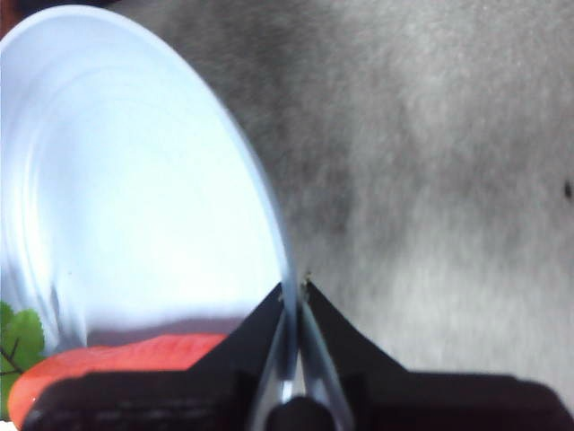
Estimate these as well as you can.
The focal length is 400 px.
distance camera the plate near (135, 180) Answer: 6.9 in
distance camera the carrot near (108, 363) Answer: 6.8 in
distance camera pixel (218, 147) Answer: 5.9 in
